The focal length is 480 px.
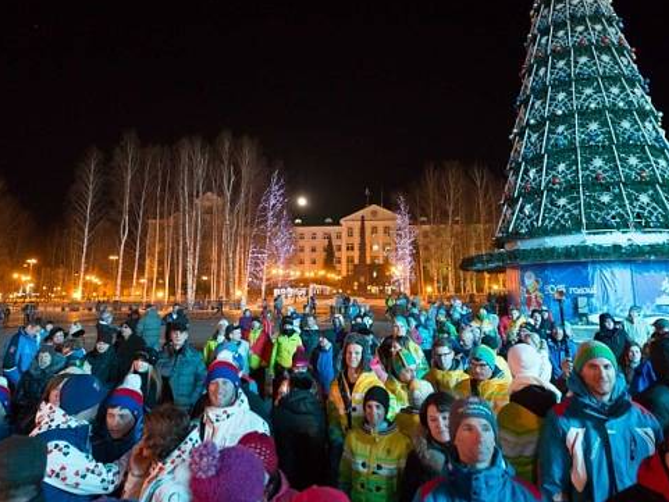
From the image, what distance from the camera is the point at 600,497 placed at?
2.78 m

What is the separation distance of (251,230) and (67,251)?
119ft

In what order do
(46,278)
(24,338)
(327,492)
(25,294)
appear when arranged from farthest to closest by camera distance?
(46,278) → (25,294) → (24,338) → (327,492)

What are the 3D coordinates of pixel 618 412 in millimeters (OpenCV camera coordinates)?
(1715, 961, 2915)

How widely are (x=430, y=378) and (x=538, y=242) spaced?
17.5m

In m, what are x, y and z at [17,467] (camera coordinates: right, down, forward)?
(-1.30, 0.88, 2.12)

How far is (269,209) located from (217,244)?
505cm

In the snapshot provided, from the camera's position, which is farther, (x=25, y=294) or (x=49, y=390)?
(x=25, y=294)

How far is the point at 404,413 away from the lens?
4.05 meters

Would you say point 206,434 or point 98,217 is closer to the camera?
point 206,434

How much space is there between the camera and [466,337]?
8.47 meters

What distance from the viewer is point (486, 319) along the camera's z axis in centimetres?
1082

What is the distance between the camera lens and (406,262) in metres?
46.6

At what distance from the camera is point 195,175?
36.2 meters

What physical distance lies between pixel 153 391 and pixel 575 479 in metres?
4.52

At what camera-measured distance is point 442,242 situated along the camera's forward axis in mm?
45124

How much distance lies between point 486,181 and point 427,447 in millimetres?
44778

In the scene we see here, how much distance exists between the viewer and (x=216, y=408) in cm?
362

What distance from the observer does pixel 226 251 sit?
35.0m

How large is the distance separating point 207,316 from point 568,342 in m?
21.8

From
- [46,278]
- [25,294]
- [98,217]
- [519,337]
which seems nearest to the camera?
[519,337]

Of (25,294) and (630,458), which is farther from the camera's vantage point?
(25,294)

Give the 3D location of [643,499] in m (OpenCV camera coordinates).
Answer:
(1.27, 1.01, 2.02)
